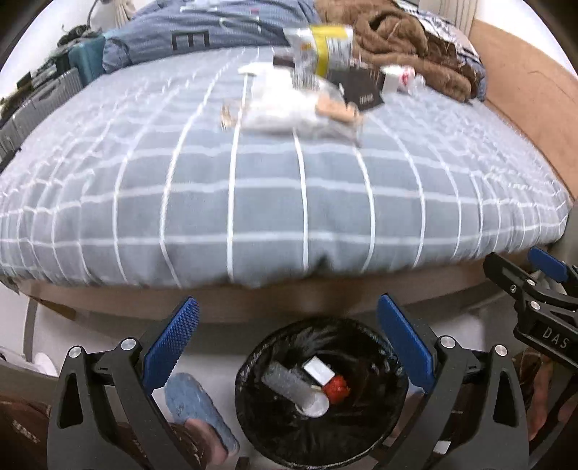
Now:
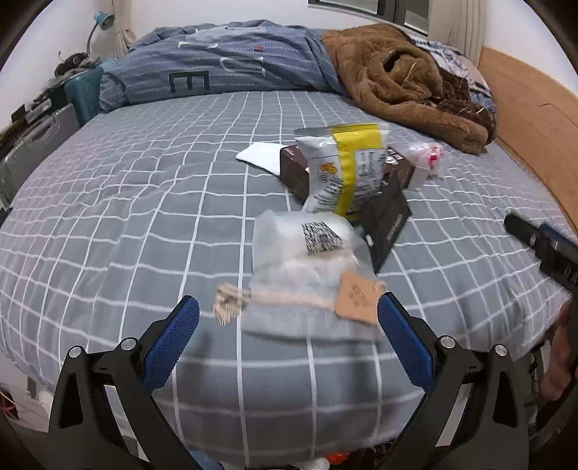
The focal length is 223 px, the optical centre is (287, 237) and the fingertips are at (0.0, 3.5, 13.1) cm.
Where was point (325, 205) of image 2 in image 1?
[307, 72]
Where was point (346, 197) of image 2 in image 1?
[322, 67]
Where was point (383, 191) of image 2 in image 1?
[353, 72]
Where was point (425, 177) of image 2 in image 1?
[396, 85]
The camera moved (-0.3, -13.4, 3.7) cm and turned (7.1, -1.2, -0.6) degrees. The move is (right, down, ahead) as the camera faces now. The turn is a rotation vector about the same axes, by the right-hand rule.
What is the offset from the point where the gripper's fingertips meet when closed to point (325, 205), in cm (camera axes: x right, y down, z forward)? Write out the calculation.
Match in image 1: (307, 72)
Lens distortion: too large to triangulate
Estimated depth ≈ 18.6 cm
Right of the camera = (x - centre x) × depth / focal length = (325 - 287) × 18.6 / 223 = 3.2 cm
Down from the camera = (y - centre y) × depth / focal length = (205 - 237) × 18.6 / 223 = -2.7 cm
Offset = (right, down, depth) - fingertips = (3.2, -2.7, 18.6) - (0.0, 3.5, 13.1) = (3.2, -6.2, 5.5) cm
Between the fingers? no
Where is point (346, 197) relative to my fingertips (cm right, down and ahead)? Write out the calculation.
Match in image 1: (322, 67)
Lens distortion: too large to triangulate
Estimated depth ≈ 18.0 cm
Right of the camera ≈ 5.0 cm
Down from the camera ≈ -3.3 cm
Offset = (right, down, depth) - fingertips = (5.0, -3.3, 18.0) - (0.0, 3.5, 13.1) = (5.0, -6.8, 4.9) cm
Between the fingers? no
